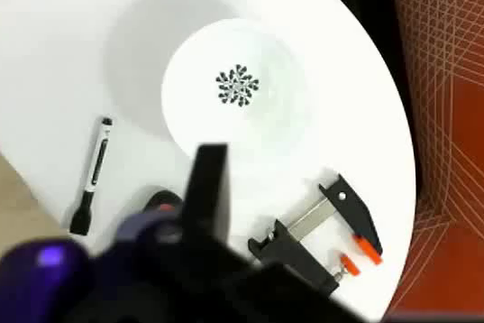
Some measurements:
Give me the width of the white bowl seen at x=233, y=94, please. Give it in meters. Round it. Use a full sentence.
The real width of the white bowl seen at x=233, y=94 is roughly 0.15 m.
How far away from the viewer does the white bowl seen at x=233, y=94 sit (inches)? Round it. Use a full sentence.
The distance from the camera to the white bowl seen at x=233, y=94 is 27 in.
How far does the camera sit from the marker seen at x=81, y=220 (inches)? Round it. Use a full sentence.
The range from the camera to the marker seen at x=81, y=220 is 26 in.
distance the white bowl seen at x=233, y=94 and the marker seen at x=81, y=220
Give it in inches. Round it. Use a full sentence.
The vector from the white bowl seen at x=233, y=94 to the marker seen at x=81, y=220 has a length of 8 in.
